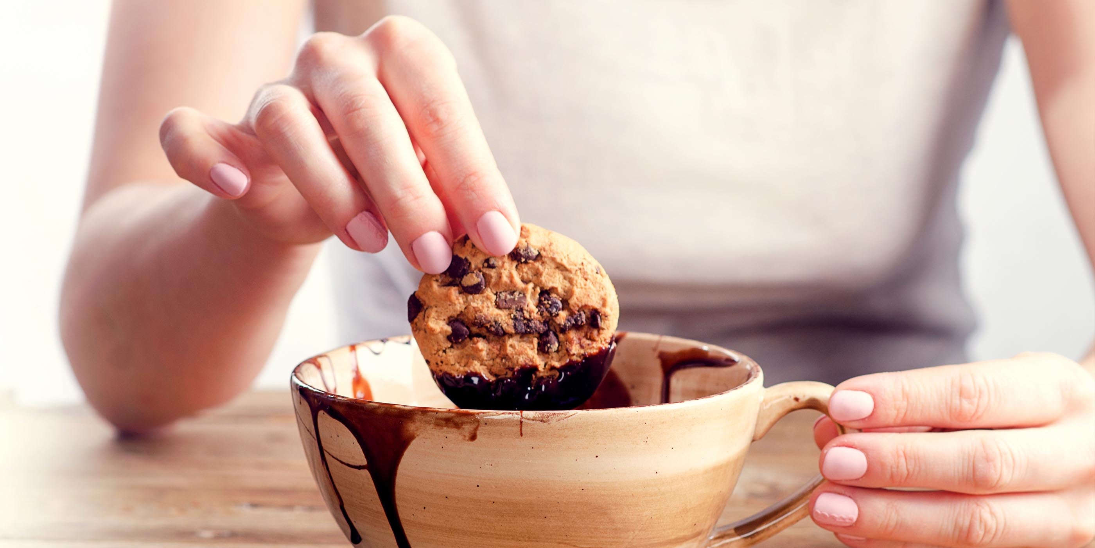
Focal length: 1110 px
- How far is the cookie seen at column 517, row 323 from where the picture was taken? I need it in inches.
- roughly 12.4 in
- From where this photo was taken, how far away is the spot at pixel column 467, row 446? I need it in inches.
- roughly 10.7 in
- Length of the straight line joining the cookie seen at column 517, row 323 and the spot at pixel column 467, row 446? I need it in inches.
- roughly 2.1 in
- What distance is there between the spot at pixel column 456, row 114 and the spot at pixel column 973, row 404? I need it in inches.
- roughly 7.1 in
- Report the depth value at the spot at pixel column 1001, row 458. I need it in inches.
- roughly 13.0 in
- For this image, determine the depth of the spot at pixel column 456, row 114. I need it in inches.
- roughly 13.0 in
